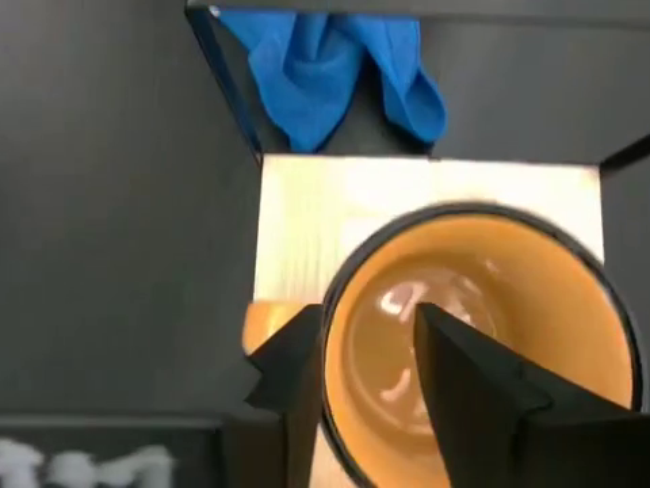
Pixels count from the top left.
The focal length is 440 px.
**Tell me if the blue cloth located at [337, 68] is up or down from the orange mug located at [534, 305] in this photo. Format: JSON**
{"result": "up"}

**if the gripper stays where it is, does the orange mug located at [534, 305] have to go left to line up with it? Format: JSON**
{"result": true}

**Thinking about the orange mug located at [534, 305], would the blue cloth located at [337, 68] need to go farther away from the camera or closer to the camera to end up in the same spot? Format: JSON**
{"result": "closer"}

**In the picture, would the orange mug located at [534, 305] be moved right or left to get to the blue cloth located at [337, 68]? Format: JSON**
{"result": "left"}

